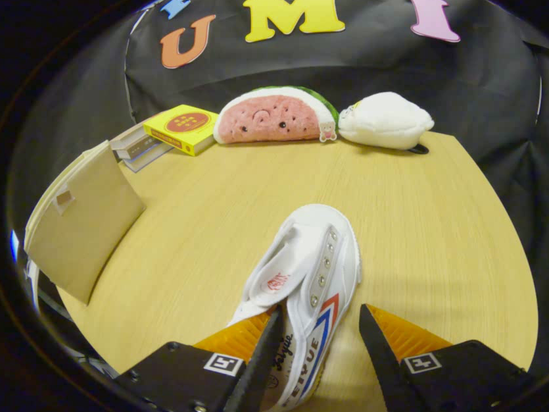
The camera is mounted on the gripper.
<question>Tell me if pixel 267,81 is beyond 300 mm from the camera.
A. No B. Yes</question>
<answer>B. Yes</answer>
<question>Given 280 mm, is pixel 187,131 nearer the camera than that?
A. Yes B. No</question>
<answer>B. No</answer>
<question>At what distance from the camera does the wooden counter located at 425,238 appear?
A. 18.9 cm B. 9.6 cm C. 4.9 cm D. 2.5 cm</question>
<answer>A. 18.9 cm</answer>
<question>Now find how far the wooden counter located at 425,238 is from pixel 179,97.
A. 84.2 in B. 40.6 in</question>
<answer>B. 40.6 in</answer>
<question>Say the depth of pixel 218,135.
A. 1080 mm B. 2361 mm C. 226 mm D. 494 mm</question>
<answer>D. 494 mm</answer>
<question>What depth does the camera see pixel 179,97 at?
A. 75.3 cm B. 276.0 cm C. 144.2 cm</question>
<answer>A. 75.3 cm</answer>
